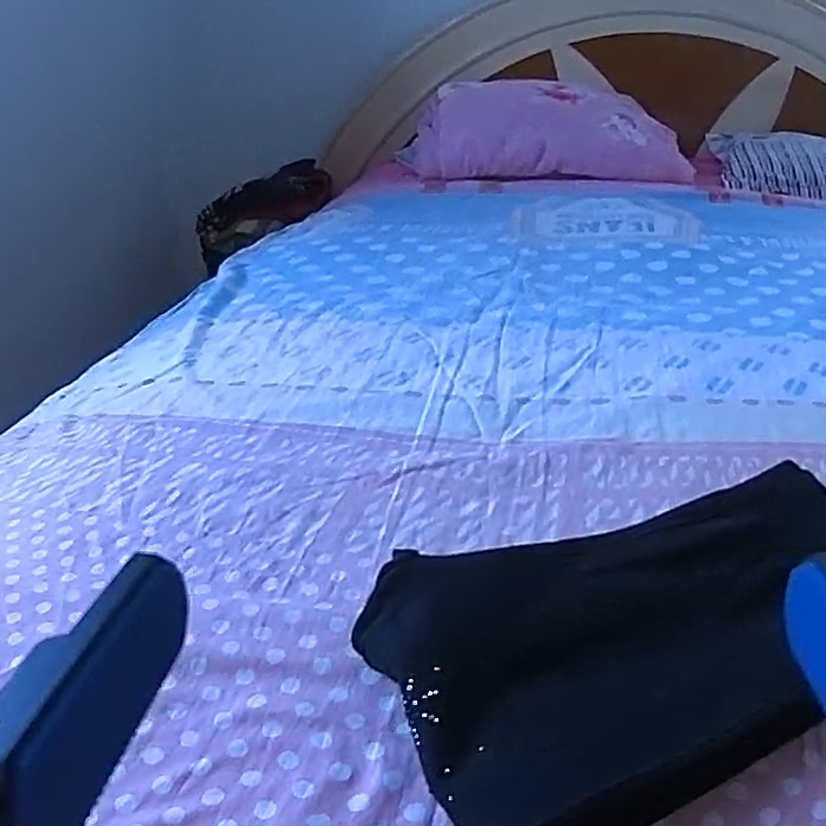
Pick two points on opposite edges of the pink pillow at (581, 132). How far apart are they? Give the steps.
Actual size ~ 60.2 cm
Opposite edges: (415, 132), (675, 133)
Size in the image = sqrt((675 - 415)**2 + (133 - 132)**2) = 260 px
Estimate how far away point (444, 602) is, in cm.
34.0
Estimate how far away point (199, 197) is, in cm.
216.0
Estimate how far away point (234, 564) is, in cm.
41.0
